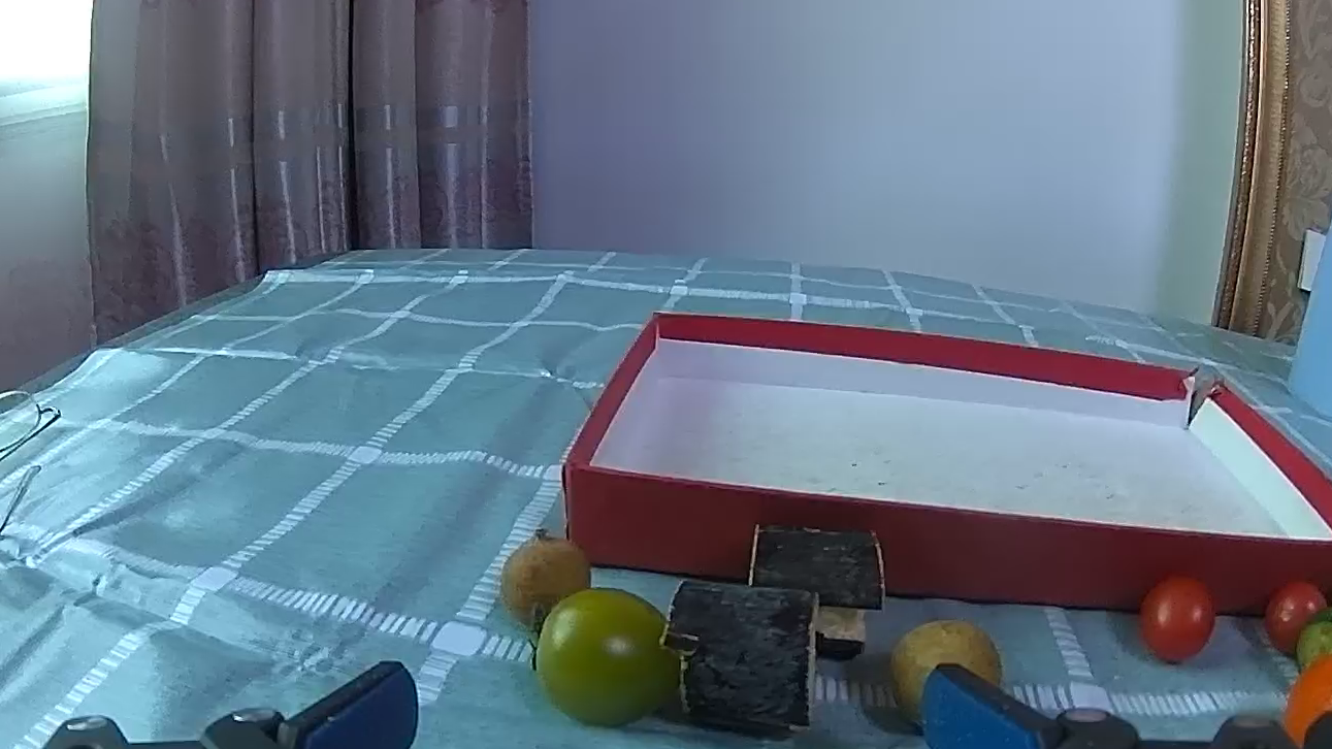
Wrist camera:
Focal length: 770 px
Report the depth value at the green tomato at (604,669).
around 16 centimeters

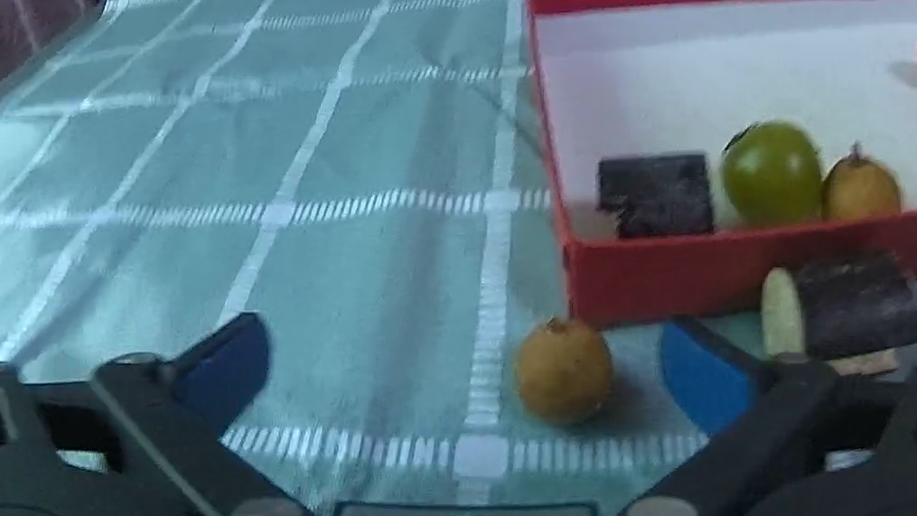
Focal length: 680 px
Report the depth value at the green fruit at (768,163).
around 19 centimeters

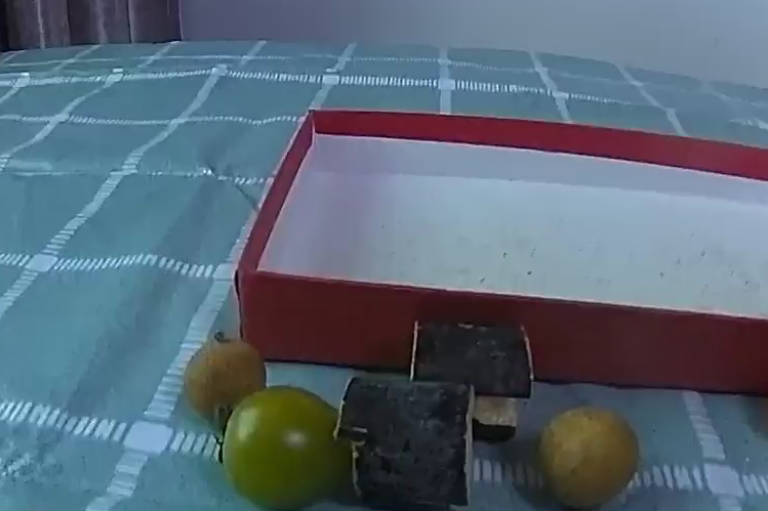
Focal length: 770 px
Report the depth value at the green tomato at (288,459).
around 19 centimeters

